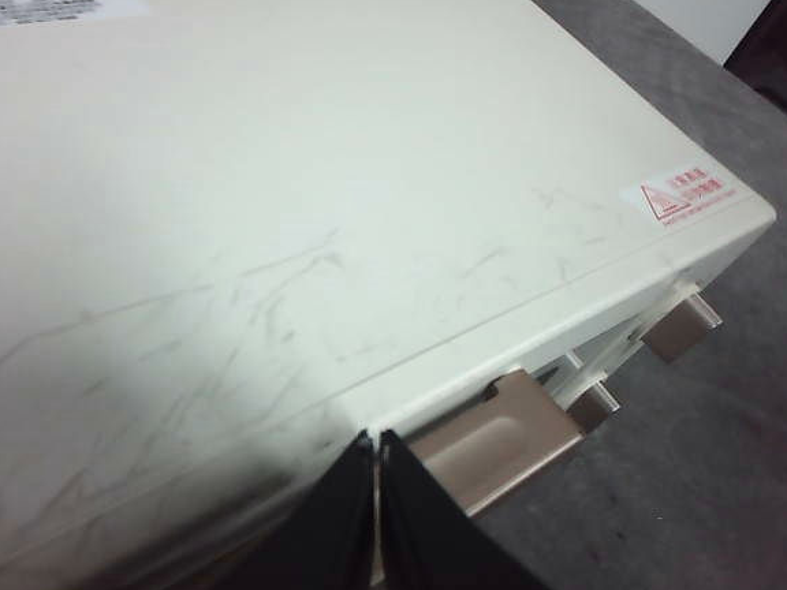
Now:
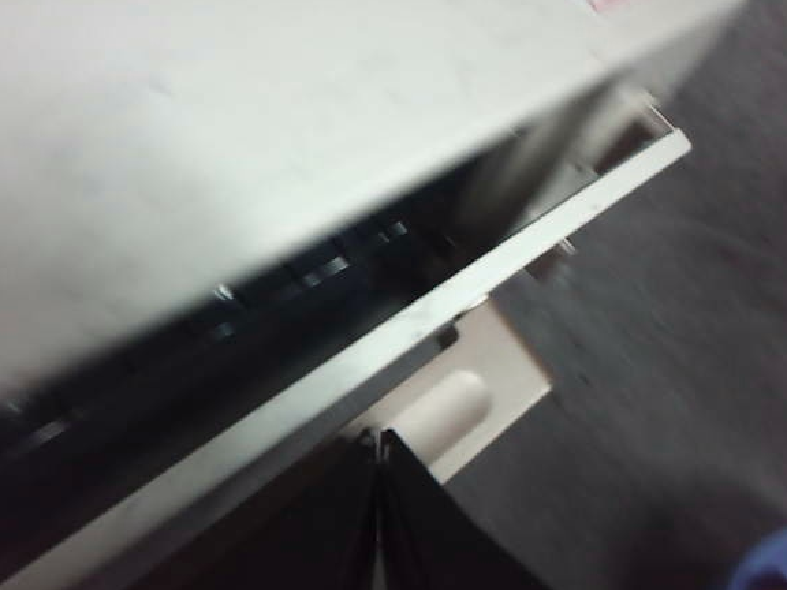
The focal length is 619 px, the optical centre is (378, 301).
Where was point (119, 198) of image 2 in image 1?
[309, 349]
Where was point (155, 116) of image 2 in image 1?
[333, 285]
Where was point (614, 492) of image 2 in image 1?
out of view
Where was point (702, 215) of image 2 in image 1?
[725, 383]
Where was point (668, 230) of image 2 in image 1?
[694, 394]
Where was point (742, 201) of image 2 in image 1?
[761, 373]
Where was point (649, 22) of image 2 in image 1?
[706, 236]
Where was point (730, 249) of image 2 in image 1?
[752, 418]
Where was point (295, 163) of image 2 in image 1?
[439, 330]
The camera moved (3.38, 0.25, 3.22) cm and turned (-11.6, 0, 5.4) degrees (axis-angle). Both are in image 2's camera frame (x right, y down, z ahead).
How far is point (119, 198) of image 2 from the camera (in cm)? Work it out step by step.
Match in image 1: (309, 349)
Lens distortion: small
Corrected for the turn = (309, 349) rotated by (11.6, 0, -5.4) degrees = (308, 230)
Parallax in x = 308 - 119 = 189 px
Pixels from centre = 308 - 378 = -70 px
Depth = (focal length × move right - pixels from centre × move ahead) / parallax = (619 × 3.38 - (-70) × 3.22) / 189 = (2092.22 - (-225.4)) / 189 = 2317.62 / 189 = 12.3 cm
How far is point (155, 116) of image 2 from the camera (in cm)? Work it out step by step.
Match in image 1: (333, 285)
Lens distortion: small
Corrected for the turn = (333, 285) rotated by (11.6, 0, -5.4) degrees = (324, 162)
Parallax in x = 324 - 155 = 169 px
Pixels from centre = 324 - 378 = -54 px
Depth = (focal length × move right - pixels from centre × move ahead) / parallax = (619 × 3.38 - (-54) × 3.22) / 169 = (2092.22 - (-173.88)) / 169 = 2266.1 / 169 = 13.4 cm
